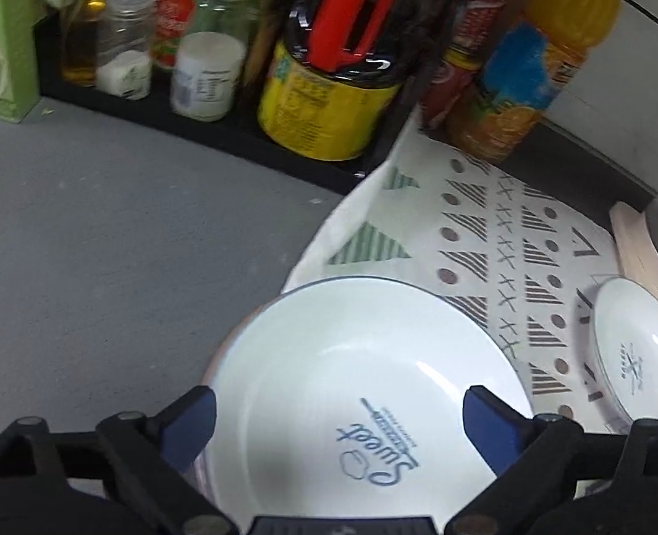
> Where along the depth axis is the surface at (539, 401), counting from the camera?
I'd say 322 mm.
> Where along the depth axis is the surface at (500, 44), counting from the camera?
I'd say 390 mm.
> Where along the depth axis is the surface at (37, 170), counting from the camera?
I'd say 302 mm.
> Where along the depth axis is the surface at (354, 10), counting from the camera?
I'd say 259 mm.
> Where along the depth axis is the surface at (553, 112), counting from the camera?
I'd say 494 mm.
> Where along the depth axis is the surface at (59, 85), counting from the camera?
I'd say 331 mm.
